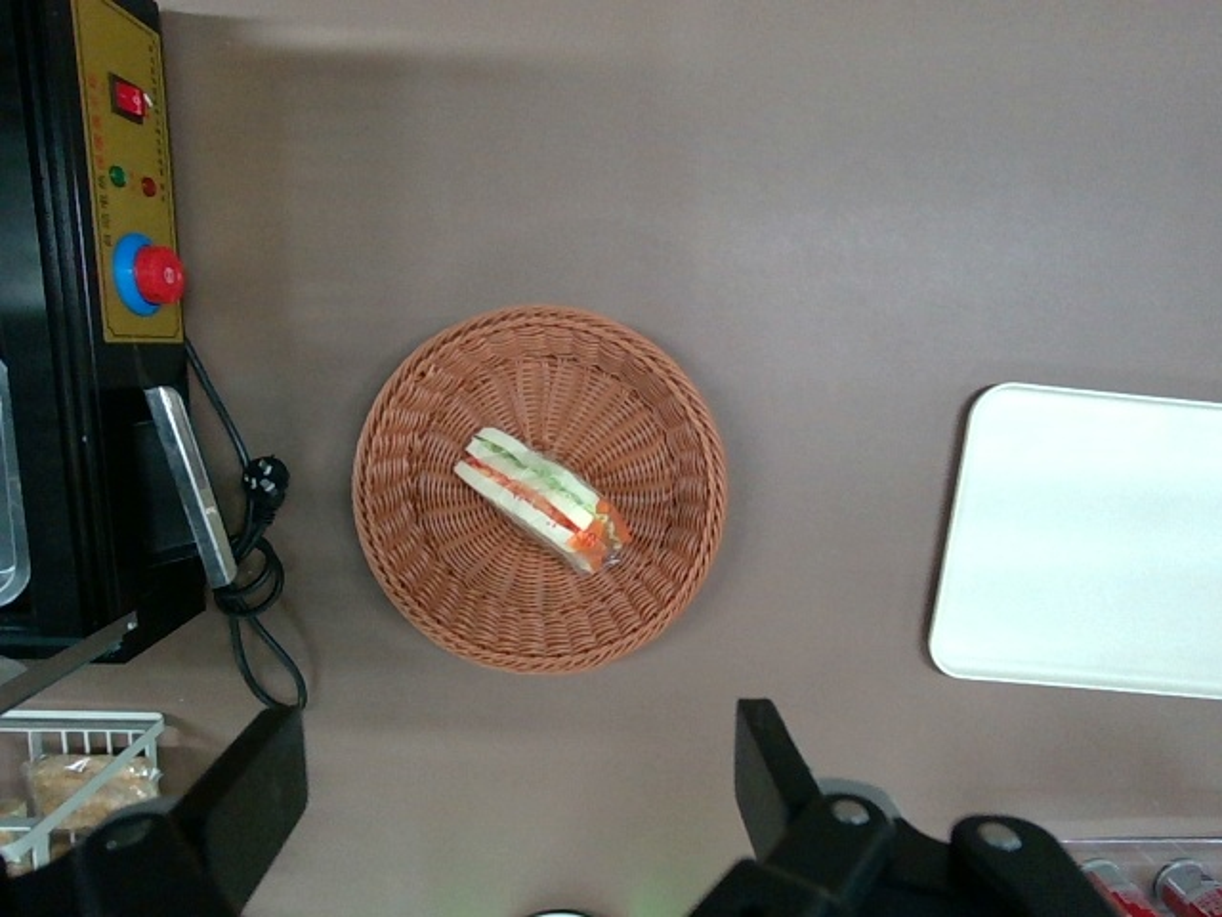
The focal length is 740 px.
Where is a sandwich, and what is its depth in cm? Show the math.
Pixel: (545, 503)
Edges: (470, 440), (617, 553)
Size in the image = sqrt((617 - 470)**2 + (553 - 440)**2) = 185 px
Physical size ~ 15.0 cm
Depth = focal length * physical size / size in the image = 740 * 15.0 / 185 = 60.0 cm
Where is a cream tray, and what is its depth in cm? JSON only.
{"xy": [1089, 554], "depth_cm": 64.9}
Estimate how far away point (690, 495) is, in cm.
60.2
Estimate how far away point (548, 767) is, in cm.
67.2
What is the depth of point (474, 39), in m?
0.58
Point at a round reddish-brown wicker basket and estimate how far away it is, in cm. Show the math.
Pixel: (422, 554)
Edges: (352, 490), (726, 490)
Size in the image = 726 - 352 = 374 px
Physical size ~ 29.5 cm
Depth = focal length * physical size / size in the image = 740 * 29.5 / 374 = 58.4 cm
